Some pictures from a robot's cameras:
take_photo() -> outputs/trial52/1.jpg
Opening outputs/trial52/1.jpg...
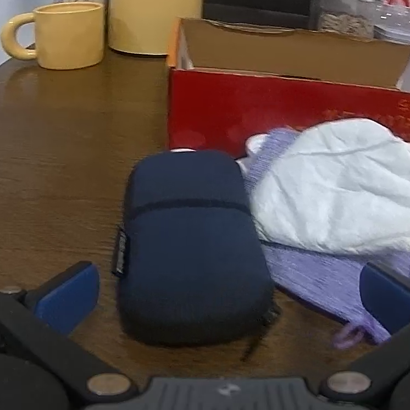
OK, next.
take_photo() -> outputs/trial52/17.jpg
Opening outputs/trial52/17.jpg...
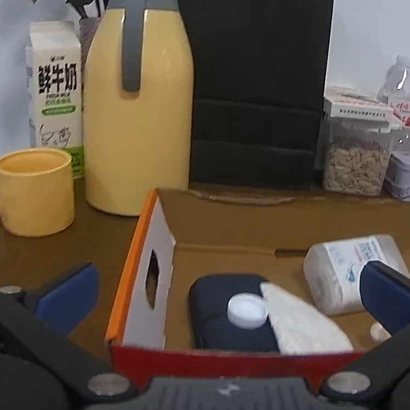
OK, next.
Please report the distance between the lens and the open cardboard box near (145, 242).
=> 318 mm
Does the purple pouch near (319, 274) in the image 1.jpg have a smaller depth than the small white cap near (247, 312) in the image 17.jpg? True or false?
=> true
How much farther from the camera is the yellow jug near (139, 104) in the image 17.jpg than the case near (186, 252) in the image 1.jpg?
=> 268 mm
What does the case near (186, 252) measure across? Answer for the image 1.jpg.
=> 71 mm
